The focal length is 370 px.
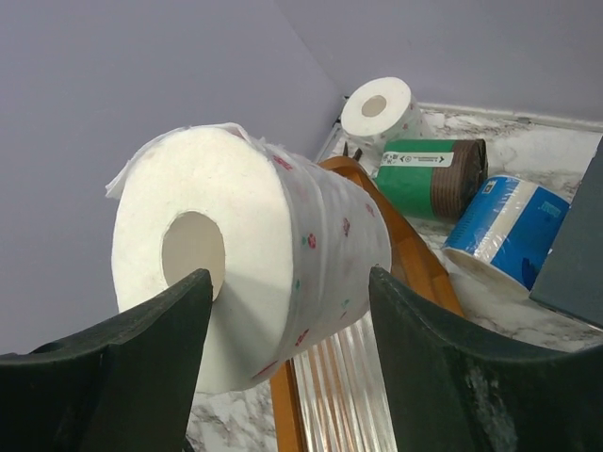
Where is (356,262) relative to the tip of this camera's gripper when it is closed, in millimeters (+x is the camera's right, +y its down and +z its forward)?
(33, -2, 38)

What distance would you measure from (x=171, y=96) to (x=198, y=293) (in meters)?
0.494

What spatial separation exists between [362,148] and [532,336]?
337mm

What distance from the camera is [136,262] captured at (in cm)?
16.7

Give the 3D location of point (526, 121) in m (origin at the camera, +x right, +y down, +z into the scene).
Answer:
(0.322, -0.154, 0.530)

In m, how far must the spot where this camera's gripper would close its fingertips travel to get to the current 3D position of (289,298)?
0.013

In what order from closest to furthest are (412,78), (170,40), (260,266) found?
(260,266), (170,40), (412,78)

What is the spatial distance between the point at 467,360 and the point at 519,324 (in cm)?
45.1

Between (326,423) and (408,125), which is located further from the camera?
(408,125)

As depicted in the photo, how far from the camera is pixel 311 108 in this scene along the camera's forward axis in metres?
0.733

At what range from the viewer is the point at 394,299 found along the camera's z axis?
10.6 cm

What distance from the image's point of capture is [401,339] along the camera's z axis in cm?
9.6

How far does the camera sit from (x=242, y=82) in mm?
613

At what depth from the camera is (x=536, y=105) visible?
0.517 m

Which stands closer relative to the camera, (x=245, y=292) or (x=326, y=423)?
(x=245, y=292)

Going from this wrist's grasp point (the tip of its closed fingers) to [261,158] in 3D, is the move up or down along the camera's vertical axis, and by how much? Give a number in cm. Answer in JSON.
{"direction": "up", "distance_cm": 4.6}

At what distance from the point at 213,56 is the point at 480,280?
49.9 centimetres

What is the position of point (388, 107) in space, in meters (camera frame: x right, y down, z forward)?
(0.121, -0.172, 0.529)

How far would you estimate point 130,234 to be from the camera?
169mm

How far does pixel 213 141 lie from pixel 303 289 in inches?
2.70

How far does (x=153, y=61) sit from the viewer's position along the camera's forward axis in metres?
0.510

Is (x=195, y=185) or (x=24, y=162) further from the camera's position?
(x=24, y=162)

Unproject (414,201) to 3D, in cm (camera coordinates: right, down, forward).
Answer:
(14.2, -3.5, 47.6)

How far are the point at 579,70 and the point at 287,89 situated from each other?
0.440 metres

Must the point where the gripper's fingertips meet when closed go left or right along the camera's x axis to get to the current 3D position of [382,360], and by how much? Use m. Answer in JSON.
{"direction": "right", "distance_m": 0.032}

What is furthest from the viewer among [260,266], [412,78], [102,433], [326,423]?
[412,78]

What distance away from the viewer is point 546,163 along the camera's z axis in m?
0.490
